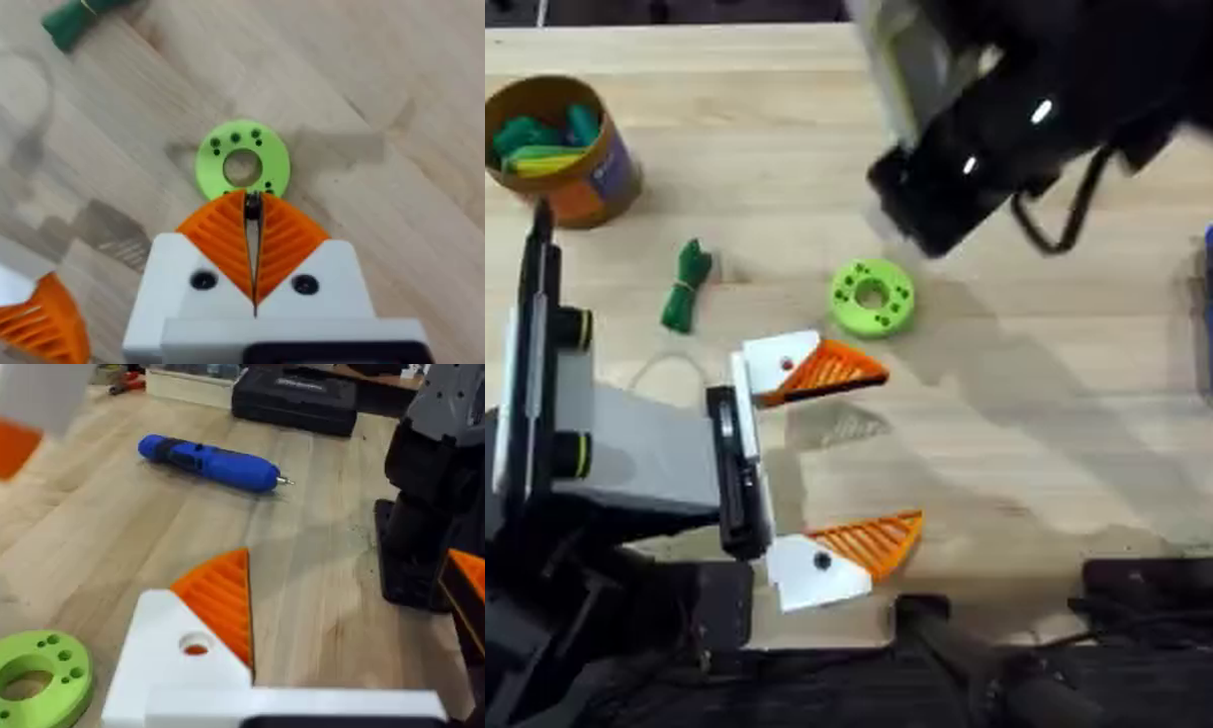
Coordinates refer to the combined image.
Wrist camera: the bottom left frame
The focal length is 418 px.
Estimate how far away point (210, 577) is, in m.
0.14
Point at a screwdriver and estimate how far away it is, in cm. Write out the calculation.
Location: (213, 459)
Edges: (139, 442), (287, 483)
Apparent span = sqrt((287 - 139)^2 + (483 - 442)^2) = 154 px
Physical span ≈ 21.7 cm
Distance from the camera = focal length * physical span / apparent span = 418 * 21.7 / 154 = 58.9 cm
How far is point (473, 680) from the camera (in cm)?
35.4
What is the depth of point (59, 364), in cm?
14.5
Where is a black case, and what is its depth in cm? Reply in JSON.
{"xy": [293, 392], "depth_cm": 78.5}
